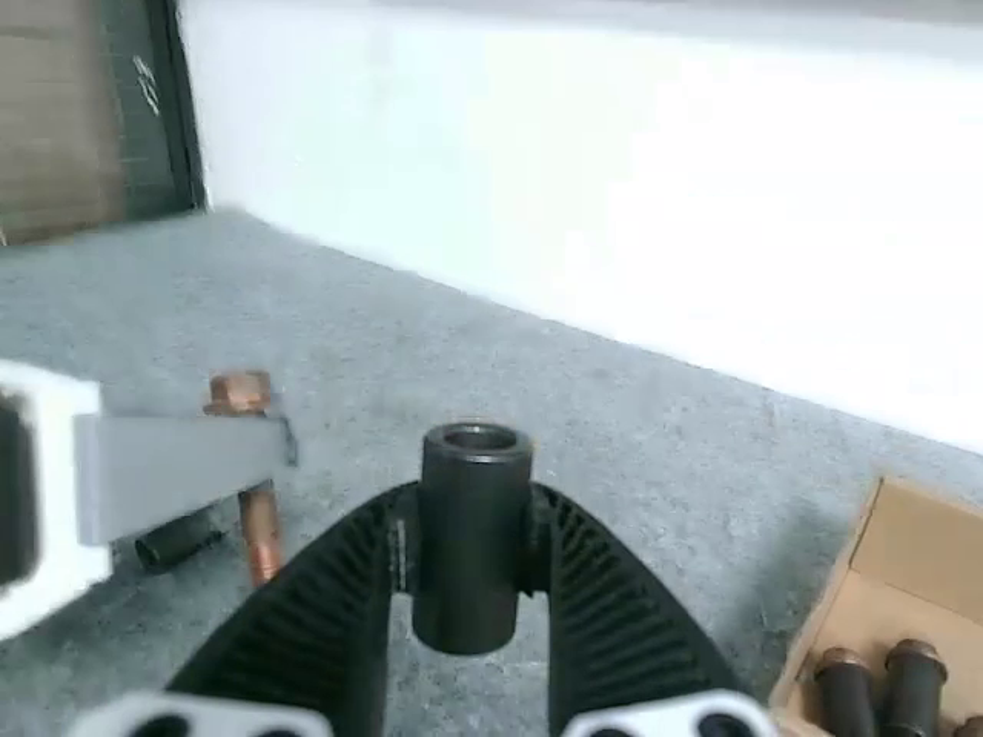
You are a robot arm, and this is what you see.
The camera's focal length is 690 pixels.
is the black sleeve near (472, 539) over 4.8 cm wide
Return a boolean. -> false
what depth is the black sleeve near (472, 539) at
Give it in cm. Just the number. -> 11.5
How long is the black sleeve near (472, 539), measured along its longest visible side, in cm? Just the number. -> 4.1
